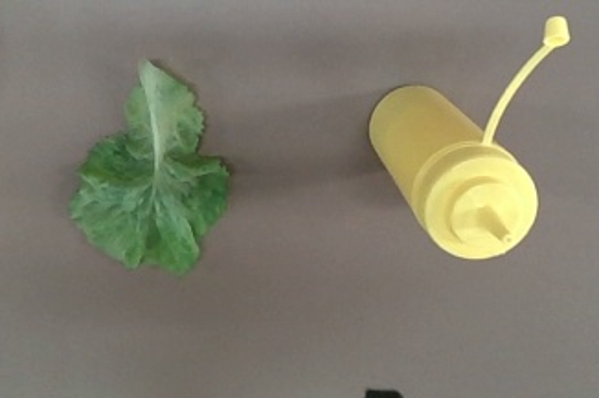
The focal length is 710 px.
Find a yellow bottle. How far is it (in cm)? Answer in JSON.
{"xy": [471, 193], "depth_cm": 37.6}
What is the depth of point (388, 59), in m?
0.526
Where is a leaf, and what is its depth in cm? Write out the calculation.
Position in the image: (149, 200)
Opposite edges: (113, 258), (199, 109)
Span in pixels = sqrt((199 - 113)**2 + (258 - 109)**2) = 172 px
True span ~ 14.1 cm
Distance = focal length * true span / span in pixels = 710 * 14.1 / 172 = 58.2 cm
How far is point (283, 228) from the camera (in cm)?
57.3
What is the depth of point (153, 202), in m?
0.548
